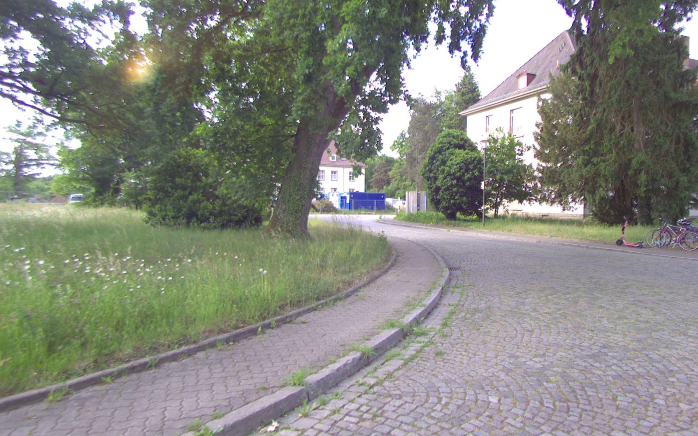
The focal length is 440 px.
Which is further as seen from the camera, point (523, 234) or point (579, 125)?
point (579, 125)

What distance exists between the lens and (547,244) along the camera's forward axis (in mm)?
17047

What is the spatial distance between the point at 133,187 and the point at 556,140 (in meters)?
31.6

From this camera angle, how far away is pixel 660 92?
2077cm

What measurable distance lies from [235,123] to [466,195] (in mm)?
19134

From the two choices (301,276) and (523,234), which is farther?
(523,234)

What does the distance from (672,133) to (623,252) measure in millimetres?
13009

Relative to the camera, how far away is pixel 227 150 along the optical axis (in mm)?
15486

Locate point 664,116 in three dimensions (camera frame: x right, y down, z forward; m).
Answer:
(15.81, -4.88, 21.27)

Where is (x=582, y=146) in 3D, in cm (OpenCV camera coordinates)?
(1270, -374, 2331)

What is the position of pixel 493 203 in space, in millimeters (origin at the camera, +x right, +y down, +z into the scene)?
(11289, -1088, 33867)

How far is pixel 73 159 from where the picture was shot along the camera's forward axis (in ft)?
129

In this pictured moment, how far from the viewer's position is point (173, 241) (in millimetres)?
11654

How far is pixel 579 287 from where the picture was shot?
807 cm

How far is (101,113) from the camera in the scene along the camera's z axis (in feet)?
56.5

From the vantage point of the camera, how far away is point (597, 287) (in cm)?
803

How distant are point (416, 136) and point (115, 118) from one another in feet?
203

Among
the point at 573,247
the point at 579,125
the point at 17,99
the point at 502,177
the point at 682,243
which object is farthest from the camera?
the point at 502,177

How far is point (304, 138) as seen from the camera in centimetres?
1358

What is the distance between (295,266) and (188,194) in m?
12.6

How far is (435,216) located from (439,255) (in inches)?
806

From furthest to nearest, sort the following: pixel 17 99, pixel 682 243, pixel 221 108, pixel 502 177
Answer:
pixel 502 177
pixel 17 99
pixel 682 243
pixel 221 108

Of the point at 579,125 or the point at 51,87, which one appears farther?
the point at 579,125
